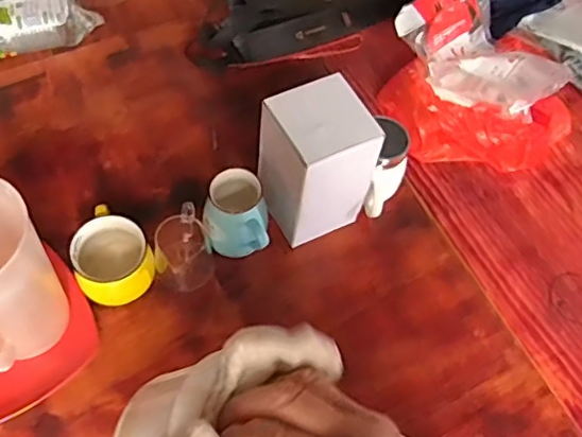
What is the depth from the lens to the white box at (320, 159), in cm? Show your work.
Edge pixels: (319, 78), (318, 238)
Actual size across the line of sight ~ 20.1 cm
Size in the image = sqrt((319 - 318)**2 + (238 - 78)**2) = 160 px
Focal length ~ 620 px
Depth = focal length * actual size / size in the image = 620 * 20.1 / 160 = 77.9 cm
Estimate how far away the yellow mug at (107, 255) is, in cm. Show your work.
Edge pixels: (104, 204), (105, 306)
Actual size across the line of sight ~ 12.8 cm
Size in the image = sqrt((105 - 104)**2 + (306 - 204)**2) = 102 px
Depth = focal length * actual size / size in the image = 620 * 12.8 / 102 = 77.8 cm
